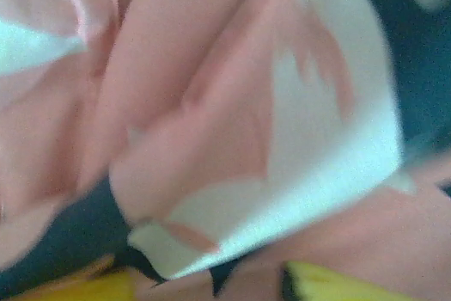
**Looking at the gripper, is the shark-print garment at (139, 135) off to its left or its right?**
left

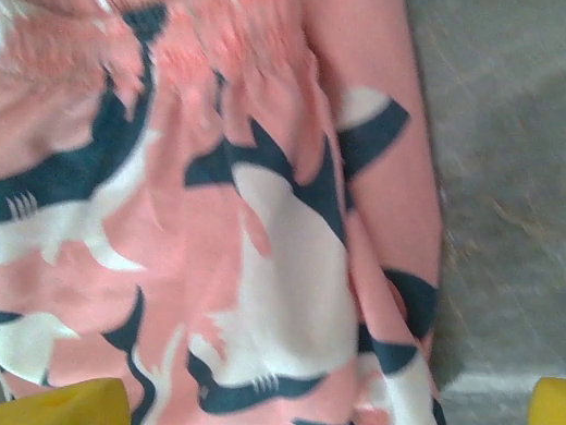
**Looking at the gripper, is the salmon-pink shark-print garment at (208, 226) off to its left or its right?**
left

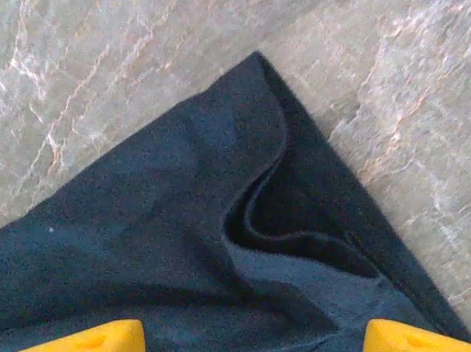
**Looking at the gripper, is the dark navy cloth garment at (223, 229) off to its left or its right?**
left

